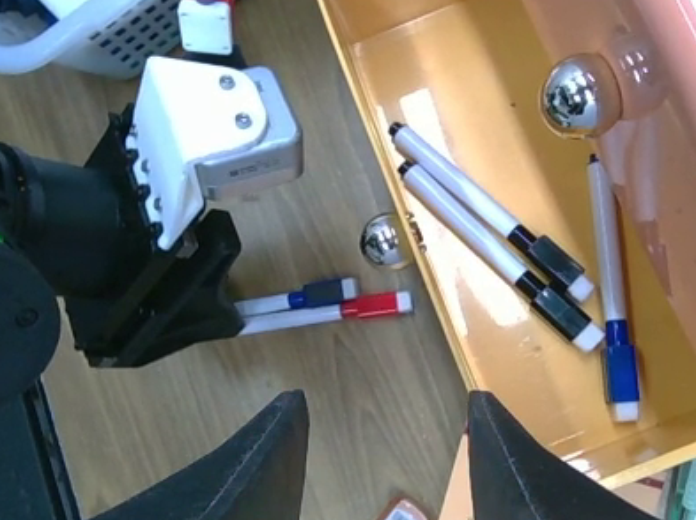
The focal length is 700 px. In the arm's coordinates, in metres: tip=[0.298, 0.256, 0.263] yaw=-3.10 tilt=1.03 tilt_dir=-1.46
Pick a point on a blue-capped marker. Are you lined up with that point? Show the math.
Blue-capped marker: pixel (624, 391)
Spot straight below the gripper: (456, 416)
Offset right in the image ~ 0.072 m
Offset up in the image ~ 0.008 m
Image right, in the arm's axes = (cos(yaw), sin(yaw)) = (cos(-3.10), sin(-3.10)) = (-0.999, -0.042)
Image up, in the arm's axes = (-sin(yaw), cos(yaw)) = (0.042, -0.999)
Move = offset right * image right + offset up * image up = 0.072 * (-0.999, -0.042) + 0.008 * (0.042, -0.999) = (-0.072, -0.011) m
New position = tip + move = (0.298, 0.256) + (-0.072, -0.011) = (0.226, 0.245) m
Length of the move = sqrt((-0.072)**2 + (-0.011)**2) = 0.073 m
Lined up (within 0.02 m)? 0.073 >= 0.02, so no
